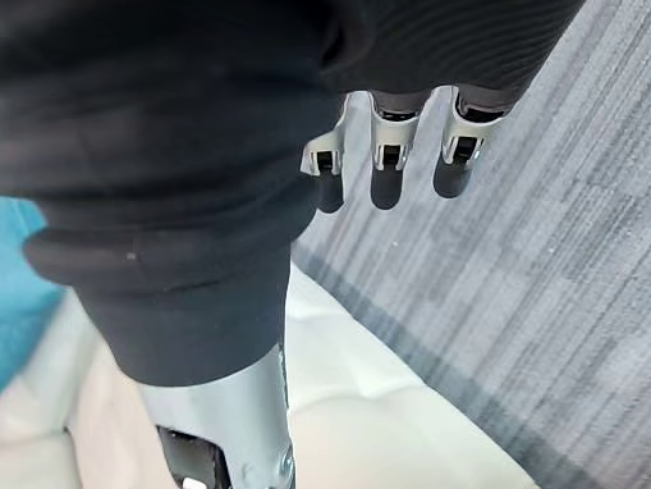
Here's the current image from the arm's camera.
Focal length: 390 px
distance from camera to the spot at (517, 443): 0.539 m
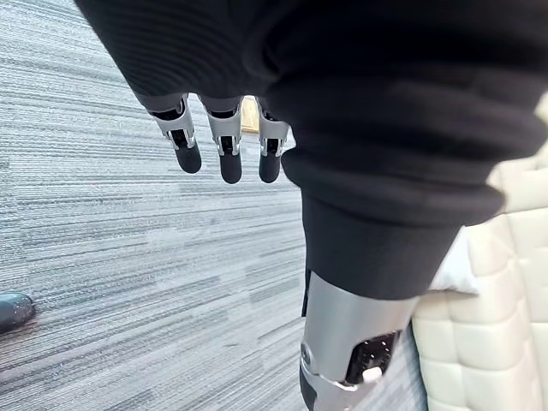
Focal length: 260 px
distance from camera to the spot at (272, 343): 0.732 m
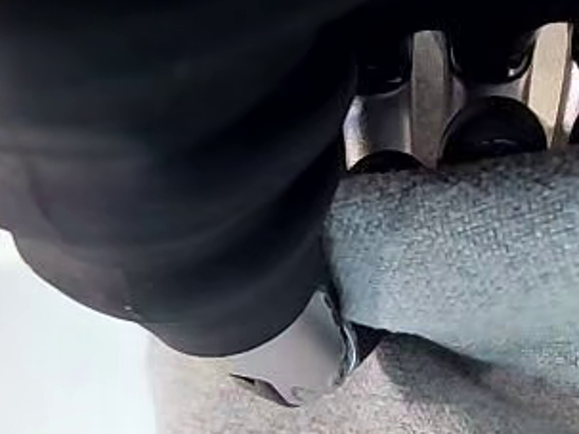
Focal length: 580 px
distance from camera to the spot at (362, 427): 0.114 m
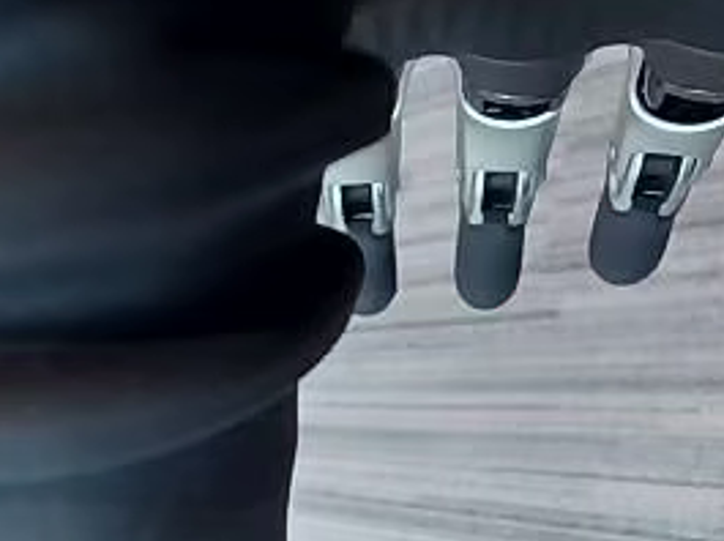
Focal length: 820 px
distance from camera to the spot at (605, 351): 0.768 m
